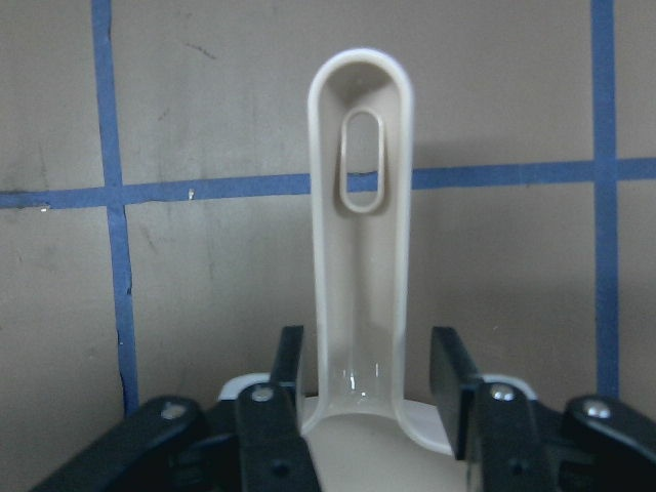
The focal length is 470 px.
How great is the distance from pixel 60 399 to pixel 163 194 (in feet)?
0.40

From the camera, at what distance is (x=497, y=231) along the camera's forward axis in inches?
8.58

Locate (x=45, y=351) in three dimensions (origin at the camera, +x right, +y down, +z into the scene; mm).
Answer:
(-151, 56, 249)

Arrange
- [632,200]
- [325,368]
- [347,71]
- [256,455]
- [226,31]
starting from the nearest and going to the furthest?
[256,455] < [347,71] < [325,368] < [632,200] < [226,31]

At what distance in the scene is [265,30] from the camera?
0.23m

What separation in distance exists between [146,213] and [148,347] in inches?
2.70

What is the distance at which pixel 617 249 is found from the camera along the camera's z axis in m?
0.21

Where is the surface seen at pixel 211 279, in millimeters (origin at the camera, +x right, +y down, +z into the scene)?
(-60, 17, 237)

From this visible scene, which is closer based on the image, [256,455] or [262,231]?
[256,455]

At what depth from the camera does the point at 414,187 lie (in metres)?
0.22

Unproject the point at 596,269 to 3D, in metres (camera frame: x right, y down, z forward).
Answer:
(0.118, 0.011, 0.213)

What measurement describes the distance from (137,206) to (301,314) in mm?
100

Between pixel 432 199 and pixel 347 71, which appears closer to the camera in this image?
pixel 347 71

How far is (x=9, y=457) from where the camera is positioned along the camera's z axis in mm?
254

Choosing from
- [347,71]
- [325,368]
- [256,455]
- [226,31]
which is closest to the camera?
[256,455]

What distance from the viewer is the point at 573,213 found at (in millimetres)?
214

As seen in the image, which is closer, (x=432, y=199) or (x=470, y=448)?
(x=470, y=448)

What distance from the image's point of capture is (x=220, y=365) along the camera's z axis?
0.24 metres

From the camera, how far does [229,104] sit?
9.17 inches

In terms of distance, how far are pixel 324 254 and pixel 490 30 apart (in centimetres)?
14.0

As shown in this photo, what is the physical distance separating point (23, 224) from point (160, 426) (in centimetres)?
21.0

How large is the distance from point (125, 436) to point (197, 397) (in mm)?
158

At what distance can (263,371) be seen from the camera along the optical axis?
9.20 inches
